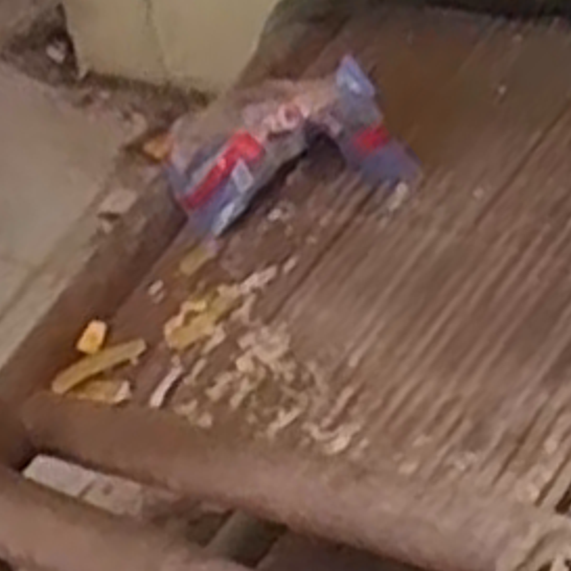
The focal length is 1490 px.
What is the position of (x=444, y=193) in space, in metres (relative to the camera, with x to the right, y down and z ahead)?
(0.097, -0.056, 0.913)

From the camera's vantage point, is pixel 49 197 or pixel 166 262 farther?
pixel 49 197

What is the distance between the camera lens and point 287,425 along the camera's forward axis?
81.3 cm

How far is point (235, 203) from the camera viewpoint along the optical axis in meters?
0.944

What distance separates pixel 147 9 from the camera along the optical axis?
1.444 meters

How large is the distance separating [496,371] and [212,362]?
0.562 ft

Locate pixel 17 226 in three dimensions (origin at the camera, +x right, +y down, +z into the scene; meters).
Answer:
(-0.262, -0.057, 1.462)

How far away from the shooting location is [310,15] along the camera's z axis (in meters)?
1.055

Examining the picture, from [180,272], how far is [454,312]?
0.612ft

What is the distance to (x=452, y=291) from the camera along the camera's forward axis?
851mm

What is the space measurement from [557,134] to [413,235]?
0.120 m

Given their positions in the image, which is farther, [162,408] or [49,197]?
[49,197]

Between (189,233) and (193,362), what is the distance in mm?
103

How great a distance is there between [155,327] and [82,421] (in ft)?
0.243

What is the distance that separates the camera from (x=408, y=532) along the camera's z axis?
729 mm

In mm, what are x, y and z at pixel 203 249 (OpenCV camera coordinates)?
(-51, -22, 938)

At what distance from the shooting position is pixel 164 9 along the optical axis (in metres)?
1.441

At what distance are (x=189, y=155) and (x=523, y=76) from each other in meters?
0.230

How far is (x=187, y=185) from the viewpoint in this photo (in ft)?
3.084

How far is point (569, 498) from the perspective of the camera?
712mm
